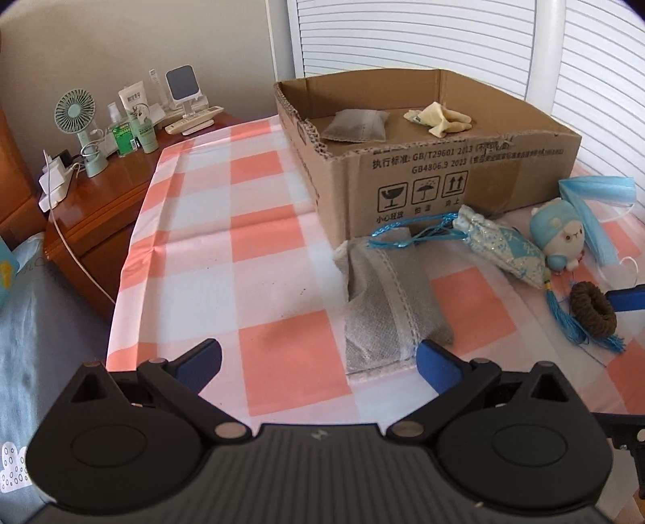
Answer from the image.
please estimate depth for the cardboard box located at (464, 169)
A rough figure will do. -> 174 mm
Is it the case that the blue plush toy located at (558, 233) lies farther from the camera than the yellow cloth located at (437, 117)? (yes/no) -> no
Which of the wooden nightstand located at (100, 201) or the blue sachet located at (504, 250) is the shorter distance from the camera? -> the blue sachet
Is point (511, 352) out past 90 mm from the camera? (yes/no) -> yes
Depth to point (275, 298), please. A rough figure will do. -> 192 mm
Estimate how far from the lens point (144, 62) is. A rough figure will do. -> 572 mm
